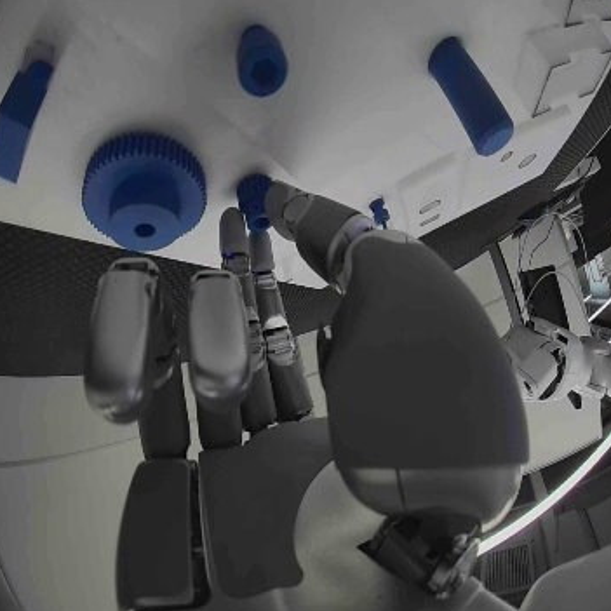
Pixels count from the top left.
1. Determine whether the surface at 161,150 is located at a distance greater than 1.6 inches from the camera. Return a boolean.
True
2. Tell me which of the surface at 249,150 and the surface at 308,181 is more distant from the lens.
The surface at 308,181
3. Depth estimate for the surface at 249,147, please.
4.1 inches
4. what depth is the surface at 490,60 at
2.7 inches
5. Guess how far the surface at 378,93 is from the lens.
3.5 inches
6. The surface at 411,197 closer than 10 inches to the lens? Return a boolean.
True
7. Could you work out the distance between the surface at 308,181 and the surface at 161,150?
3.5 inches
